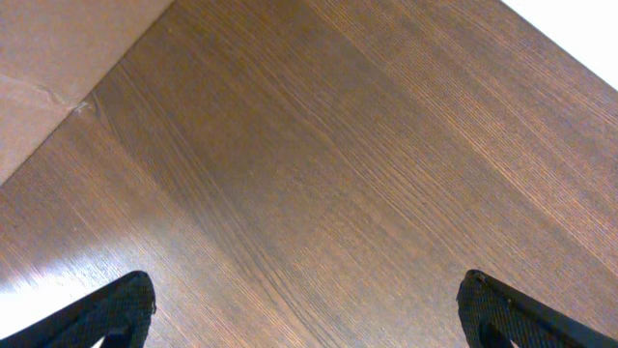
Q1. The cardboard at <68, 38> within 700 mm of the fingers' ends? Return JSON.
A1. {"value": true}

